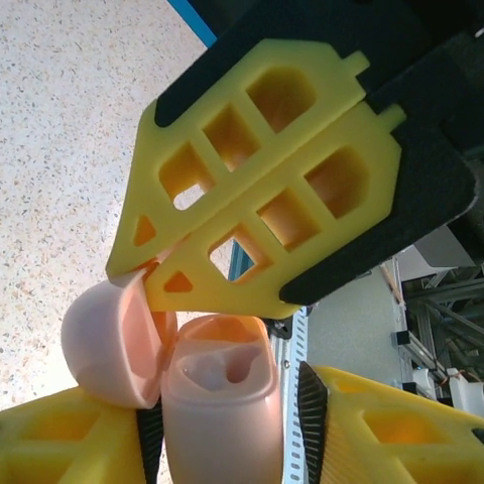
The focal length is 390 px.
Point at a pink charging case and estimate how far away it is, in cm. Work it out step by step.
Position in the image: (222, 418)
Edge pixels: (161, 399), (280, 399)
Apparent size = 280 - 161 = 119 px
Actual size ≈ 2.0 cm
Distance from the camera = focal length × actual size / apparent size = 390 × 2.0 / 119 = 6.6 cm
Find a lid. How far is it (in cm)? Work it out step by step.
Position in the image: (113, 338)
Edge pixels: (101, 397), (135, 272)
Apparent size = √((135 - 101)² + (397 - 272)²) = 130 px
Actual size ≈ 2.3 cm
Distance from the camera = focal length × actual size / apparent size = 390 × 2.3 / 130 = 6.9 cm
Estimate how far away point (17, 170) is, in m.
0.29
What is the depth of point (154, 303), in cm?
8.2
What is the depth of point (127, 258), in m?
0.08
